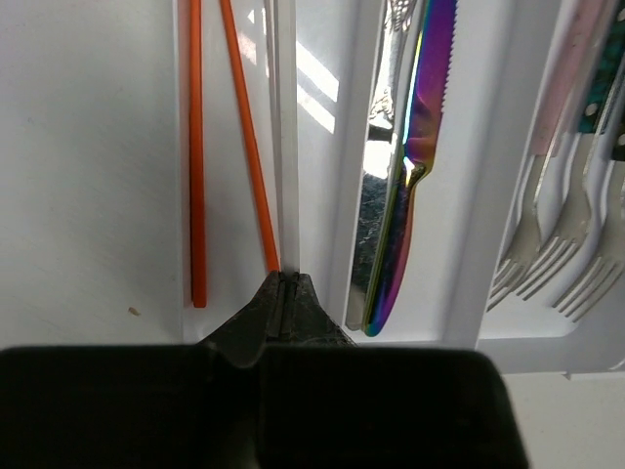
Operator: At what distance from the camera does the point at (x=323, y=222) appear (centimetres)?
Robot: Approximately 21.1 cm.
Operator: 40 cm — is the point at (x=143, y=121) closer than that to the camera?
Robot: yes
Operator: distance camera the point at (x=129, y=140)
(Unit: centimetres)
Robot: Depth: 18.4 cm.
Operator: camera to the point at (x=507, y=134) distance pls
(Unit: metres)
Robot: Depth: 0.195 m.
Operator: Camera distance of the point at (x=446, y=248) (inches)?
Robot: It's 9.0 in away.
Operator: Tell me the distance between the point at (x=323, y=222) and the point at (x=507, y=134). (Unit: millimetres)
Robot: They're about 105 mm apart.
